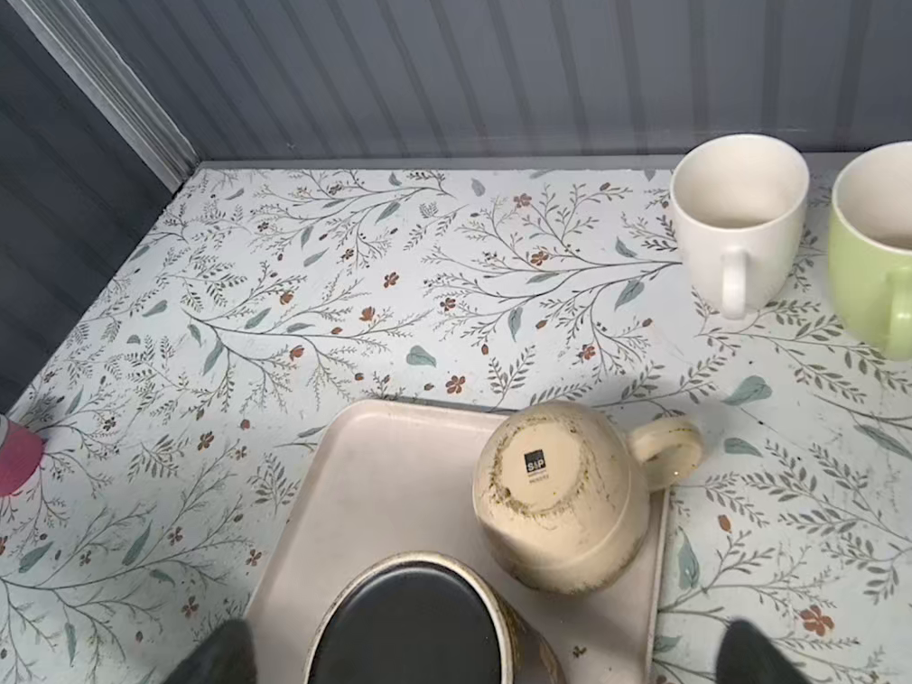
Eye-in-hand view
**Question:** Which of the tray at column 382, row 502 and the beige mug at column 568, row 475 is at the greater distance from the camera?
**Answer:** The tray lies farther out.

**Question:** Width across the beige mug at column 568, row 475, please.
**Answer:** Around 9.4 cm, I'd say.

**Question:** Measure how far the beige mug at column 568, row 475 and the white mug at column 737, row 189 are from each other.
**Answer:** About 23.3 cm apart.

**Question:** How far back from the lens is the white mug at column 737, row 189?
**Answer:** 42.3 cm, roughly.

